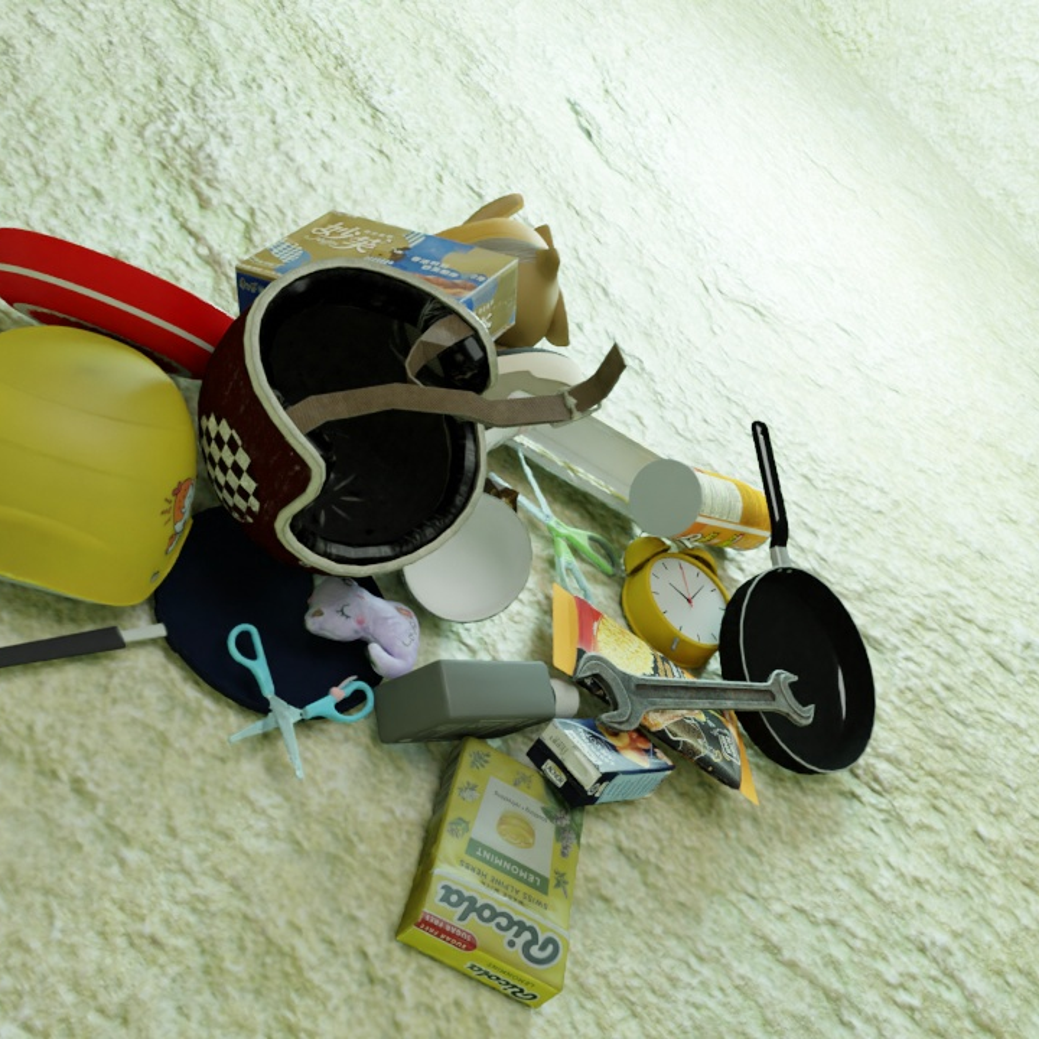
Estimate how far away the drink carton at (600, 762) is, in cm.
107.4
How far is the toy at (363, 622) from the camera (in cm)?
103.3
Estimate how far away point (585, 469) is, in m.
1.301
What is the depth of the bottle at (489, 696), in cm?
104.6
